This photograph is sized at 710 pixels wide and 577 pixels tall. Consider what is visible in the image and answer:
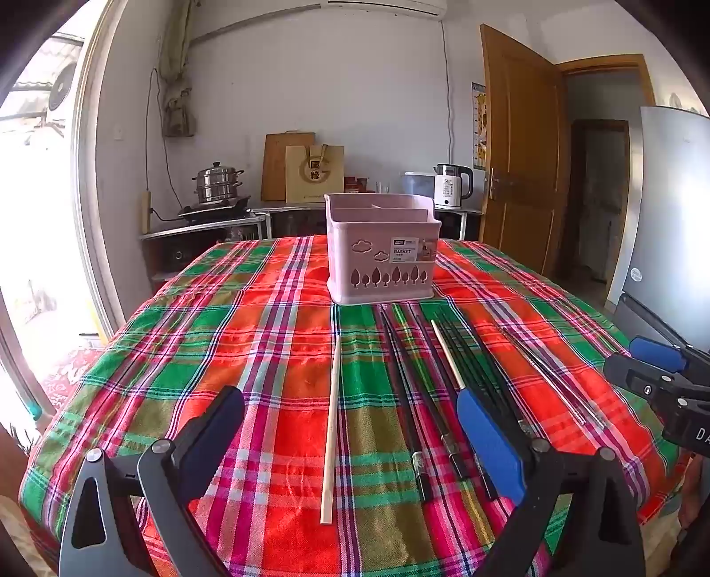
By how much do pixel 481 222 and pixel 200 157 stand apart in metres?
1.772

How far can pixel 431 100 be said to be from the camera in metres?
1.344

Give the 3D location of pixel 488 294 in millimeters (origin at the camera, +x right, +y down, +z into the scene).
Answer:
(214, -26, 391)

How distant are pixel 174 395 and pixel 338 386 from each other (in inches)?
5.98

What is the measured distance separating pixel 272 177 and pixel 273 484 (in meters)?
1.664

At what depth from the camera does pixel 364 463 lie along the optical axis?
0.162m

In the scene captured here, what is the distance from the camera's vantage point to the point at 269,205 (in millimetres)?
1328

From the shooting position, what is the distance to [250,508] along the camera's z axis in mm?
125

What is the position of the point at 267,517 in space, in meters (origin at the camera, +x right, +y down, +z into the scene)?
(-0.050, 0.122, 0.122)

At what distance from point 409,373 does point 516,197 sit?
5.126 ft

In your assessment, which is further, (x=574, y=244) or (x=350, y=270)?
(x=574, y=244)

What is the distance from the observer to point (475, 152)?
1530 millimetres

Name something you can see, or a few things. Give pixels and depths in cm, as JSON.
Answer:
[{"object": "pale pink plastic utensil basket", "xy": [382, 253], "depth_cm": 34.0}, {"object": "single light wooden chopstick", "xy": [332, 428], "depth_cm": 18.8}]

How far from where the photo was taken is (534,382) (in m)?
0.220

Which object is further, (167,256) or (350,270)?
(167,256)

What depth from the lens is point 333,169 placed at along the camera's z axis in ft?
4.269

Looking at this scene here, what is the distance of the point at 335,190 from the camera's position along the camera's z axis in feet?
4.456

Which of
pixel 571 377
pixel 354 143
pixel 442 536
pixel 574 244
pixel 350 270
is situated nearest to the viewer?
pixel 442 536
